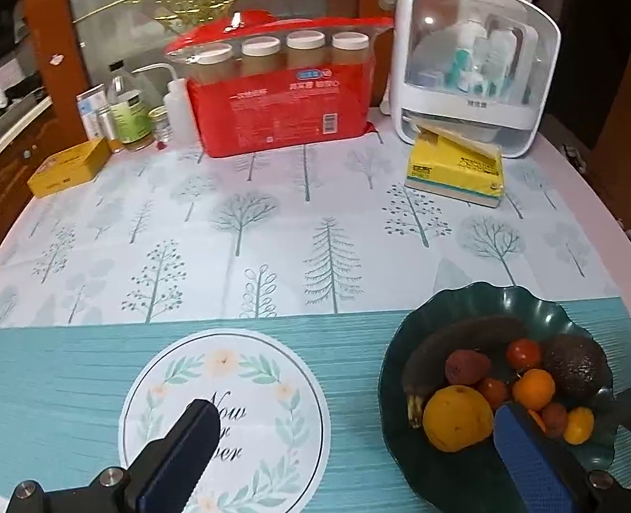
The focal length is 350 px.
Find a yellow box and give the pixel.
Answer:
(70,166)

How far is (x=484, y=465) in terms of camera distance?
0.726 ft

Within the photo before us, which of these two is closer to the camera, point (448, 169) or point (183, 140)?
point (448, 169)

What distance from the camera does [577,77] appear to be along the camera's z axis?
2071 millimetres

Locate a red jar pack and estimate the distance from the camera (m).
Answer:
(280, 98), 0.495 m

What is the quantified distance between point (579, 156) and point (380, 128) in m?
2.128

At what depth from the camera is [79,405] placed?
28.3 cm

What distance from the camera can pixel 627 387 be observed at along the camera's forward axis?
0.248 metres

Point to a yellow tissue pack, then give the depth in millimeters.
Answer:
[454,172], 432 millimeters

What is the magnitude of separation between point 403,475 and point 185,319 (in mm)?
260

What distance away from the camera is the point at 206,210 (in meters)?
0.472

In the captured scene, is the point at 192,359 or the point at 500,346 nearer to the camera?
the point at 500,346

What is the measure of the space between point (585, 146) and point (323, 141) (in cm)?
271.6

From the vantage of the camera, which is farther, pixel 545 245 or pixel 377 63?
pixel 377 63

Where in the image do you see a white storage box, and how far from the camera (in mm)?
(474, 69), 458 mm

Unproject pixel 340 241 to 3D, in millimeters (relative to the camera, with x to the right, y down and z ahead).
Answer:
(29, -18, 411)

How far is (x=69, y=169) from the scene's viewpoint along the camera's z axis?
562 millimetres

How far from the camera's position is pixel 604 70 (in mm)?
1715

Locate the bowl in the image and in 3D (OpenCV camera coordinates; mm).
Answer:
(474, 297), at (156, 38, 319)

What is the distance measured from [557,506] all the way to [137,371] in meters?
0.357

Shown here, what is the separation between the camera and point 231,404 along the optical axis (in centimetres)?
28.4

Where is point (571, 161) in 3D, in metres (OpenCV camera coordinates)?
(1.618, -0.689, 1.780)
